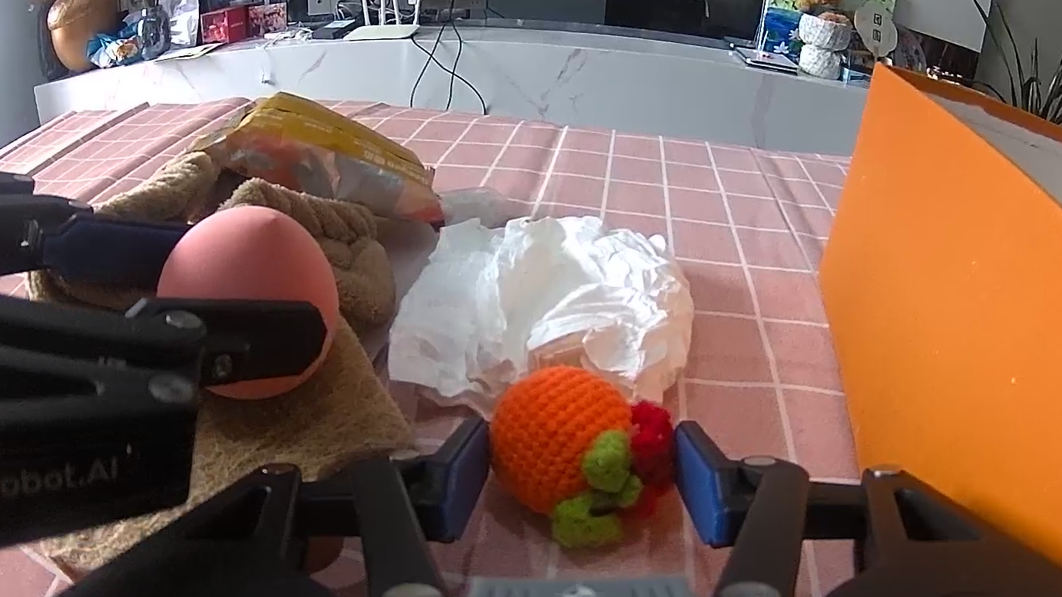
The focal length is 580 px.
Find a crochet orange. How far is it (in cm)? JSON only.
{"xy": [547, 422], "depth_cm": 13.3}
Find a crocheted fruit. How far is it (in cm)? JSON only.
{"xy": [581, 456], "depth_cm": 13.1}
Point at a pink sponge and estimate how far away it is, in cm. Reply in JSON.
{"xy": [248, 252], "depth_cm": 11.8}
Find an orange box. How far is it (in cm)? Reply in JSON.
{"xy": [1016, 280], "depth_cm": 10.6}
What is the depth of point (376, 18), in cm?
146.6
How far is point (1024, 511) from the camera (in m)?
0.086
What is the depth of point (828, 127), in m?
1.362
